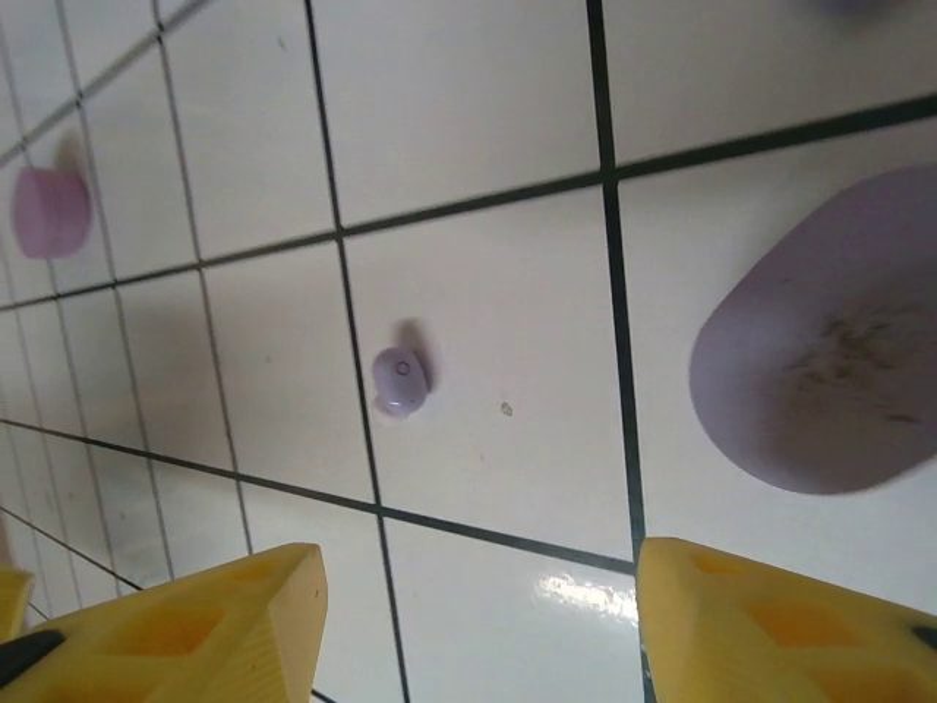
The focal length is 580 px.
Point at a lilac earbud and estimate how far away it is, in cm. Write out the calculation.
Pixel: (398, 372)
Edge pixels: (395, 348), (405, 416)
Size in the image = √((405 − 395)² + (416 − 348)²) = 69 px
Physical size ≈ 2.1 cm
Distance from the camera = focal length × physical size ÷ size in the image = 580 × 2.1 ÷ 69 = 17.7 cm
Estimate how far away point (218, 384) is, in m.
0.27
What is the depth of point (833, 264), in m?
0.09
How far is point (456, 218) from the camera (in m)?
0.17
